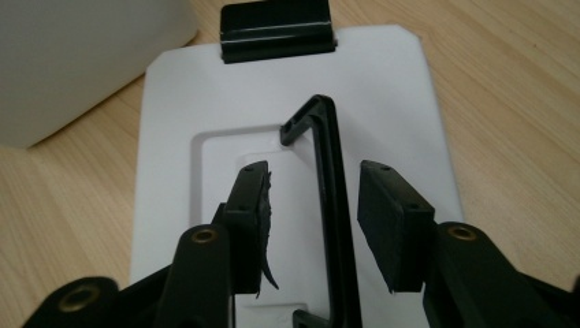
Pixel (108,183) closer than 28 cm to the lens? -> Yes
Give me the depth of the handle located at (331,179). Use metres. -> 0.095 m
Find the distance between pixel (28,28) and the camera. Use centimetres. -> 14.7 cm
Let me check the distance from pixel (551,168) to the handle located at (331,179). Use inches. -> 6.6 in
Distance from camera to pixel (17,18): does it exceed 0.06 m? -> Yes
